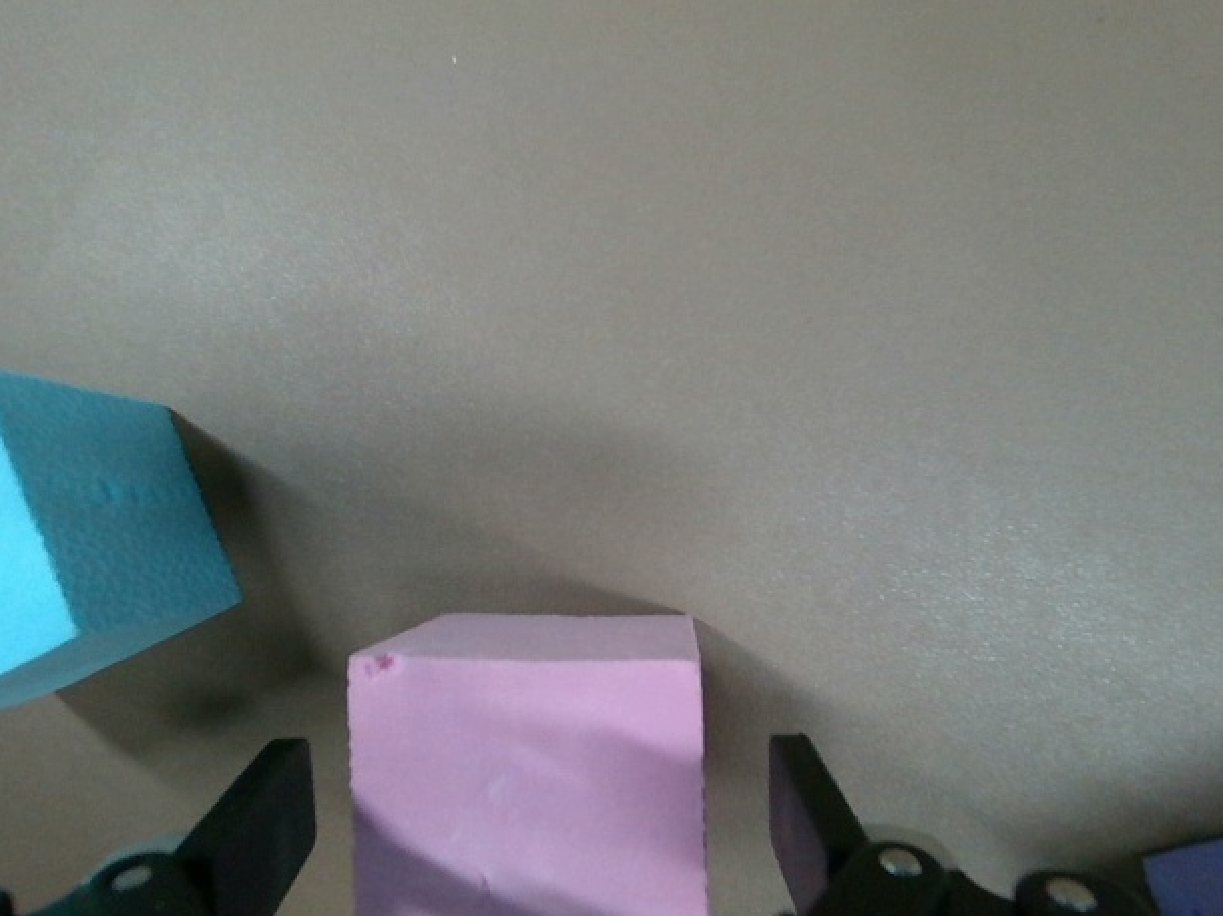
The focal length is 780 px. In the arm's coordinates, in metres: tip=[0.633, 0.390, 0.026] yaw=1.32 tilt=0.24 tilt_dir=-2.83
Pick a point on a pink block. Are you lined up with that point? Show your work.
Pink block: pixel (529, 750)
Spot straight below the gripper: (541, 746)
Offset right in the picture ~ 0.003 m
Offset up in the picture ~ 0.008 m
Picture right, in the arm's axes = (cos(yaw), sin(yaw)) = (cos(1.32), sin(1.32)) = (0.248, 0.969)
Picture up, in the arm's axes = (-sin(yaw), cos(yaw)) = (-0.969, 0.248)
Move = offset right * picture right + offset up * picture up = 0.003 * (0.248, 0.969) + 0.008 * (-0.969, 0.248) = (-0.007, 0.005) m
New position = tip + move = (0.633, 0.390) + (-0.007, 0.005) = (0.626, 0.395) m
Distance to move = sqrt((-0.007)**2 + 0.005**2) = 0.009 m
Lined up (within 0.02 m)? 0.009 < 0.02, so yes
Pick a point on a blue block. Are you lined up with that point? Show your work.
Blue block: pixel (87, 559)
Spot straight below the gripper: (541, 746)
Offset right in the picture ~ -0.091 m
Offset up in the picture ~ 0.042 m
Picture right, in the arm's axes = (cos(yaw), sin(yaw)) = (cos(1.32), sin(1.32)) = (0.248, 0.969)
Picture up, in the arm's axes = (-sin(yaw), cos(yaw)) = (-0.969, 0.248)
Move = offset right * picture right + offset up * picture up = -0.091 * (0.248, 0.969) + 0.042 * (-0.969, 0.248) = (-0.063, -0.078) m
New position = tip + move = (0.633, 0.390) + (-0.063, -0.078) = (0.570, 0.312) m
Distance to move = sqrt((-0.063)**2 + (-0.078)**2) = 0.100 m
Lined up (within 0.02 m)? 0.100 >= 0.02, so no
